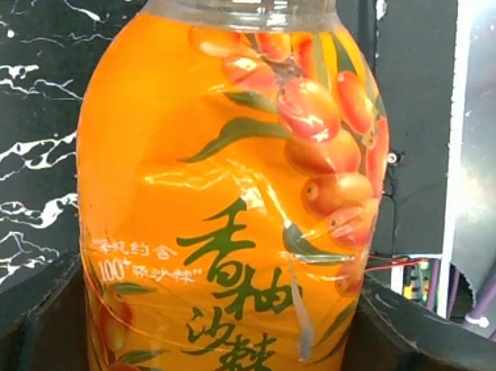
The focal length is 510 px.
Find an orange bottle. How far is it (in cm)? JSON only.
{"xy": [232, 157], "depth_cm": 8.2}
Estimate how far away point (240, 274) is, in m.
0.09
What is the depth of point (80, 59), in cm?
42.7
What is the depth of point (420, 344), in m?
0.08
